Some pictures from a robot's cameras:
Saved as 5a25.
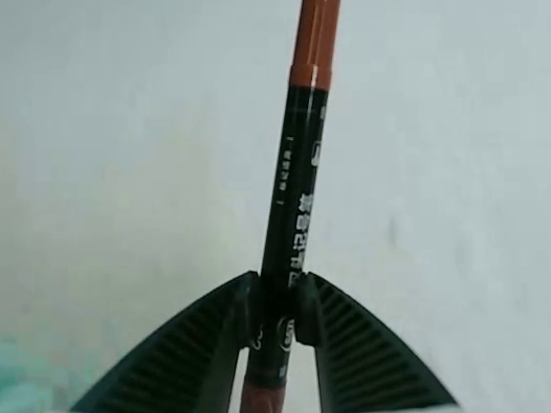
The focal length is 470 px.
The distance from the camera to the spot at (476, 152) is 23.2 cm.
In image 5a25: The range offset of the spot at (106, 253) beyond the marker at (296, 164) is 13.8 cm.
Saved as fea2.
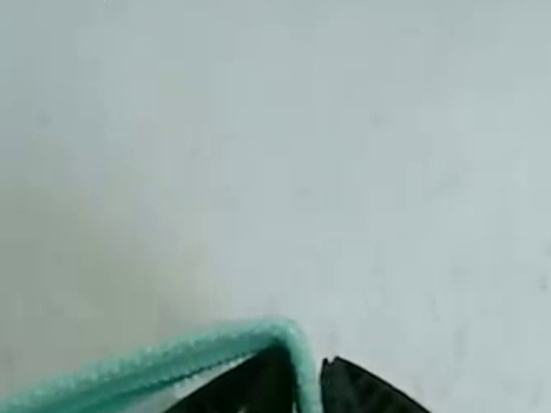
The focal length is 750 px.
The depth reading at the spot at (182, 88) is 32.5 cm.
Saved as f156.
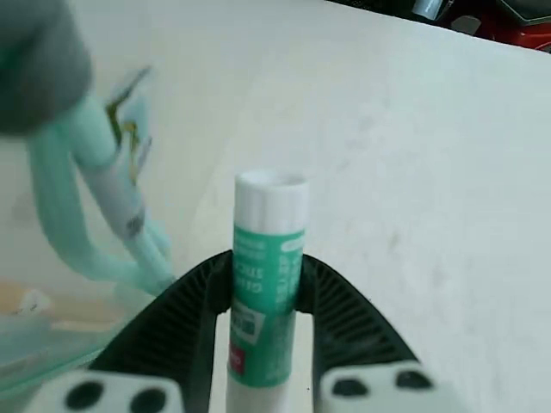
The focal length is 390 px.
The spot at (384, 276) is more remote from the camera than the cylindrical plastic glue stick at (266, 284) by 11.8 cm.
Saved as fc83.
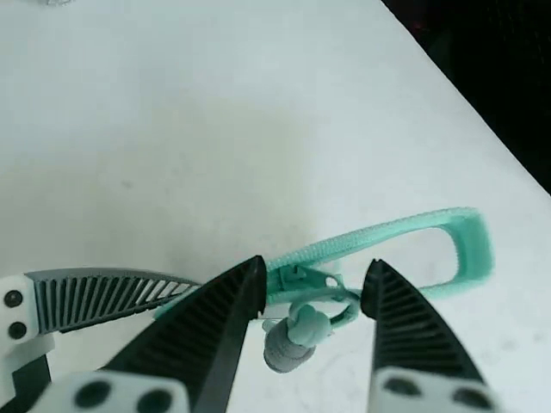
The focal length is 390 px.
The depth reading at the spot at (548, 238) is 40.0 cm.
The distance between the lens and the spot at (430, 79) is 42.4 cm.
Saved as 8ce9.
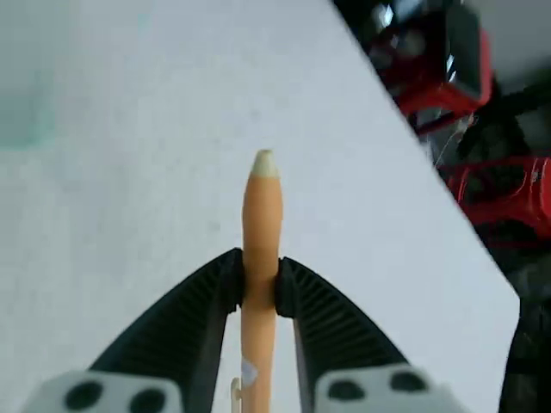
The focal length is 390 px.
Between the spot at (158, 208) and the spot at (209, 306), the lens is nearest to the spot at (209, 306).
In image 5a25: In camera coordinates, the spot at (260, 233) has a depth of 24.5 cm.
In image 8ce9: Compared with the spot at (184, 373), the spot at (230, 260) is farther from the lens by 4.5 cm.
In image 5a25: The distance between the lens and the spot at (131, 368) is 9.3 cm.
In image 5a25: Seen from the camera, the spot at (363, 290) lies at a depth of 22.6 cm.
